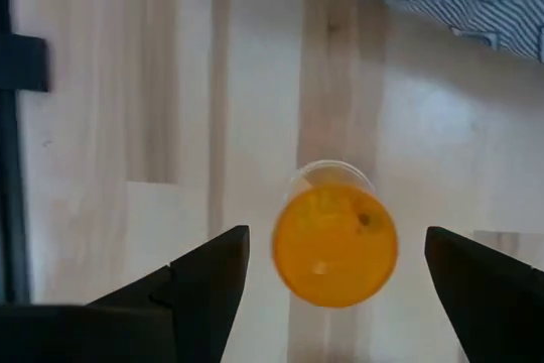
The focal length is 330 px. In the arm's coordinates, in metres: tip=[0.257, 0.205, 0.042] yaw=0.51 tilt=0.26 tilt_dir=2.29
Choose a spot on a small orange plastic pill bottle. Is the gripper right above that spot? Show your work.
Small orange plastic pill bottle: pixel (335, 247)
Going straight down, the gripper lands at: (339, 239)
Offset right in the picture ≈ -0.002 m
Offset up in the picture ≈ 0.002 m
Picture right, in the arm's axes = (cos(yaw), sin(yaw)) = (cos(0.51), sin(0.51)) = (0.873, 0.488)
Picture up, in the arm's axes = (-sin(yaw), cos(yaw)) = (-0.488, 0.873)
Move = offset right * picture right + offset up * picture up = -0.002 * (0.873, 0.488) + 0.002 * (-0.488, 0.873) = (-0.003, 0.001) m
New position = tip + move = (0.257, 0.205) + (-0.003, 0.001) = (0.254, 0.206) m
Distance to move = sqrt((-0.003)^2 + 0.001^2) = 0.003 m
Lined up (within 0.02 m)? 0.003 < 0.02, so yes
